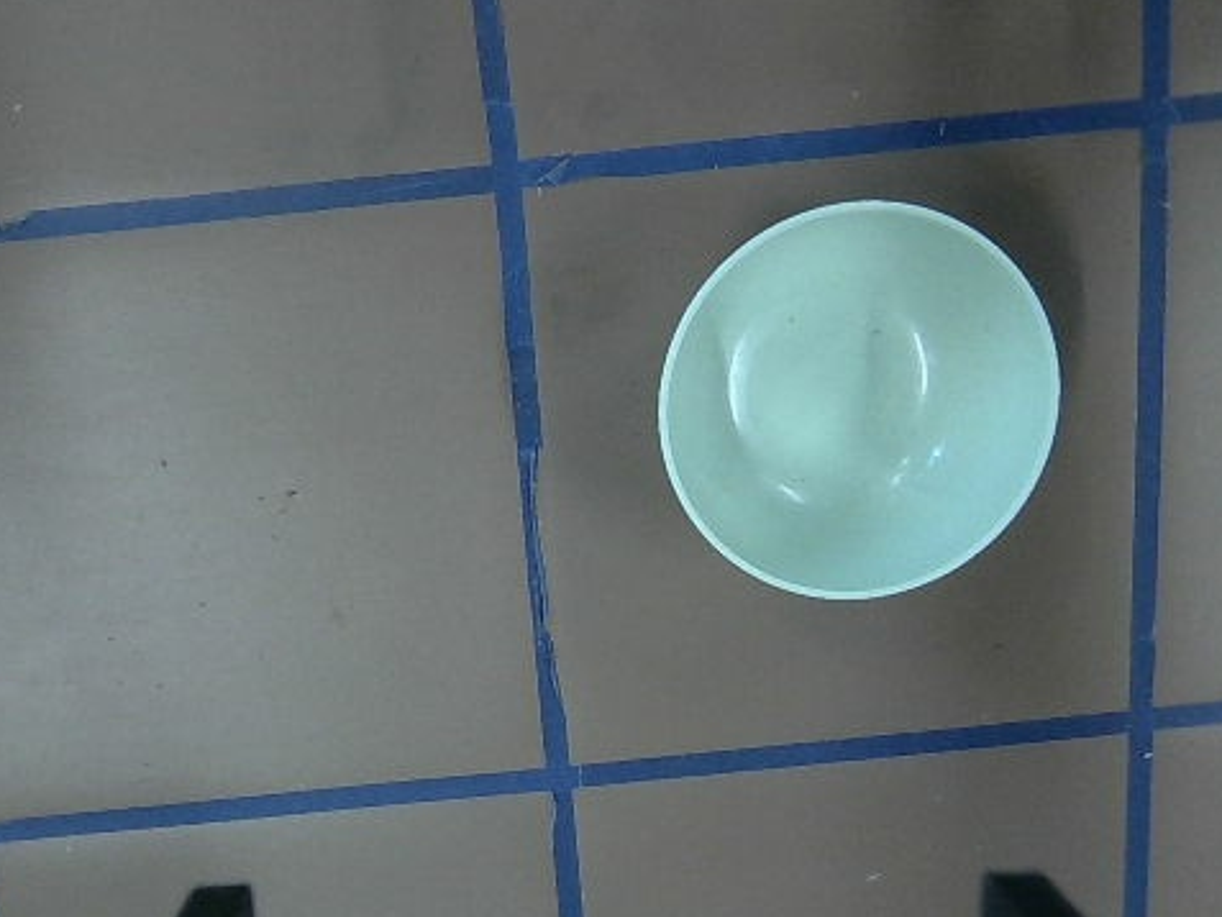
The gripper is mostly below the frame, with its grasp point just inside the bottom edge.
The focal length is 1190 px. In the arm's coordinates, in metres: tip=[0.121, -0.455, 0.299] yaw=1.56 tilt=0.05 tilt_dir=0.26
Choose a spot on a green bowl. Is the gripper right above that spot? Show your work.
Green bowl: pixel (862, 375)
Where the gripper would land: (545, 502)
Error right in the image ≈ 0.120 m
Error up in the image ≈ 0.048 m
Image right, in the arm's axes = (cos(yaw), sin(yaw)) = (cos(1.56), sin(1.56)) = (0.011, 1.000)
Image up, in the arm's axes = (-sin(yaw), cos(yaw)) = (-1.000, 0.011)
Move = error right · image right + error up · image up = 0.120 · (0.011, 1.000) + 0.048 · (-1.000, 0.011) = (-0.047, 0.121) m
New position = tip + move = (0.121, -0.455) + (-0.047, 0.121) = (0.074, -0.334) m
Distance to move = √((-0.047)² + 0.121²) = 0.130 m
Lined up (within 0.02 m)? 0.130 ≥ 0.02, so no
